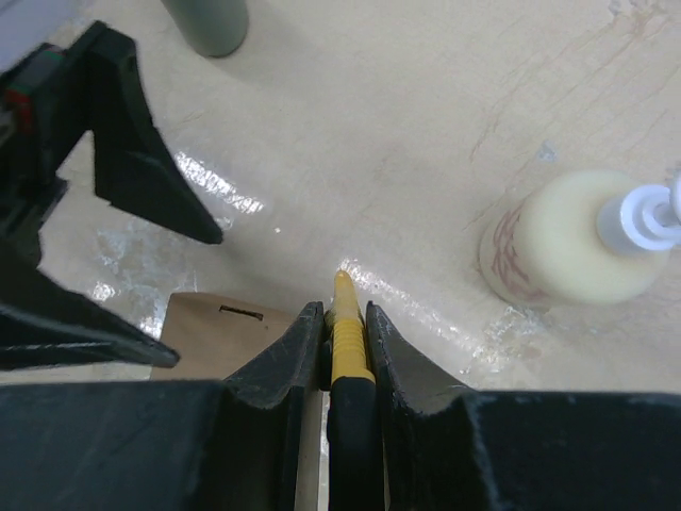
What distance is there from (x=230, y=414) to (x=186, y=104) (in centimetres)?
37.7

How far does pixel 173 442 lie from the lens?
3.2 cm

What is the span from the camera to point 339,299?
15.1cm

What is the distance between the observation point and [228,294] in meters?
0.34

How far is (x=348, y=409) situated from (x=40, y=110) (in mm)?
165

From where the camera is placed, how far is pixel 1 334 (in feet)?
0.55

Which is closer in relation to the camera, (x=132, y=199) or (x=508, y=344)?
(x=132, y=199)

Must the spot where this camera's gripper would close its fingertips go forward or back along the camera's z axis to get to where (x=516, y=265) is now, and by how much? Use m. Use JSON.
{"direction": "forward", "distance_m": 0.105}

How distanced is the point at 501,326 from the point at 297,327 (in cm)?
25.4

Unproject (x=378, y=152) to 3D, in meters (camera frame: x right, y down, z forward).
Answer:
(0.024, -0.091, 0.350)

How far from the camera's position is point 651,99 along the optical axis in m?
0.35

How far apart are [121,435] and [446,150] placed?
34.7 cm

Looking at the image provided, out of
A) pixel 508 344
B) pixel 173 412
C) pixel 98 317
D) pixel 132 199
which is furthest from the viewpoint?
pixel 508 344

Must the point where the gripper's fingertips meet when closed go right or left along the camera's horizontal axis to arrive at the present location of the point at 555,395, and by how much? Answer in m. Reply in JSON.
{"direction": "right", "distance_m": 0.018}

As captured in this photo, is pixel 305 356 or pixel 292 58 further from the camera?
pixel 292 58

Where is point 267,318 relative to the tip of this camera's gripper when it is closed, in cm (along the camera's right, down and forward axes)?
(-5.3, 2.0, 13.1)

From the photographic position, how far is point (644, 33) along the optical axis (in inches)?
13.90

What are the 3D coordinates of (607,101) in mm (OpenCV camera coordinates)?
(217, -135, 348)

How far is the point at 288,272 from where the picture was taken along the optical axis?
0.34 m

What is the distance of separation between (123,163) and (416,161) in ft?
0.72

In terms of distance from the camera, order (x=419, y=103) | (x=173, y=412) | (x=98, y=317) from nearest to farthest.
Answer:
(x=173, y=412) → (x=98, y=317) → (x=419, y=103)

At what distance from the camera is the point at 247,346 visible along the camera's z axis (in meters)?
0.28

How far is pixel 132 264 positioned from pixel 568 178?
32.7 centimetres

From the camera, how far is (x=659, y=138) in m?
0.34

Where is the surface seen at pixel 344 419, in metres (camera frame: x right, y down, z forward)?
(-0.001, 0.032, 0.086)

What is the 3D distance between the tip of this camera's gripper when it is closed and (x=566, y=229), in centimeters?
13.6

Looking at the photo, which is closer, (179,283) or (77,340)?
(77,340)
